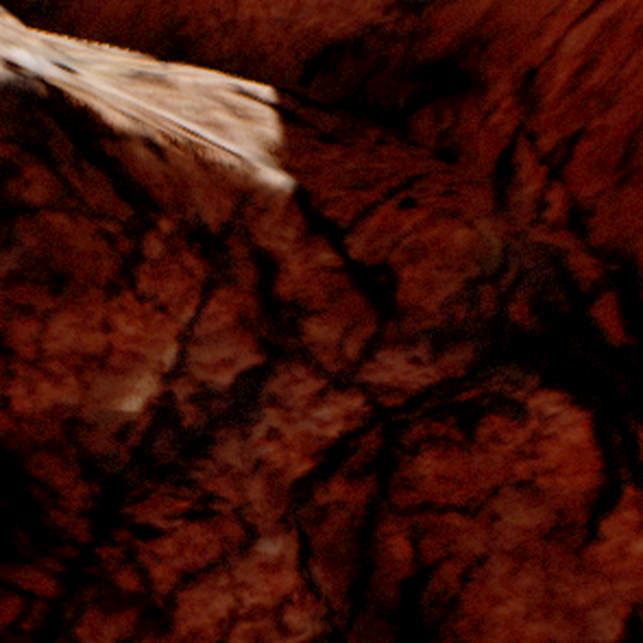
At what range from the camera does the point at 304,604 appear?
15.3ft

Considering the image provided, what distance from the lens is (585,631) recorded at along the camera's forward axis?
5503 millimetres

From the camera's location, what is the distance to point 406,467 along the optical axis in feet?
17.8

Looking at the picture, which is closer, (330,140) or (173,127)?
(173,127)

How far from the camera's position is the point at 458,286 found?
6.08m

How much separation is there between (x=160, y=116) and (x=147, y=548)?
344 centimetres

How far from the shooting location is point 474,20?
7.85 m

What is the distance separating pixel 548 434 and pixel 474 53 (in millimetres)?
3814

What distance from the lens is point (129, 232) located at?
5.03 metres

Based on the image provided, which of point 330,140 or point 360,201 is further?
point 330,140

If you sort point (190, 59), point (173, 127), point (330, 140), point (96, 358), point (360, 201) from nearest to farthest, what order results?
point (96, 358) < point (173, 127) < point (360, 201) < point (330, 140) < point (190, 59)

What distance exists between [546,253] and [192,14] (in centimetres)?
582

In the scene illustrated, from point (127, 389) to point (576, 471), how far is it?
3.52 m

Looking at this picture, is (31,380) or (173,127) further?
(173,127)

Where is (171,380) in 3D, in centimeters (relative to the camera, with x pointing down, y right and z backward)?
(42, -105, -477)

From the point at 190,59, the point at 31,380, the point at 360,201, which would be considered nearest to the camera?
the point at 31,380

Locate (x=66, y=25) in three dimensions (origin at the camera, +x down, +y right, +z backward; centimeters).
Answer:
(-411, -370, -1045)

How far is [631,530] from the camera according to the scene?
5.67m

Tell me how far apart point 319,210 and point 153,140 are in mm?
1492

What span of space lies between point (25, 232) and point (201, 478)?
203cm

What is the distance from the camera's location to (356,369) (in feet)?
18.4

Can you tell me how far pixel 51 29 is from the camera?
9.69 meters

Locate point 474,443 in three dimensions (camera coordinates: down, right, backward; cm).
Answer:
(102, 117, -582)
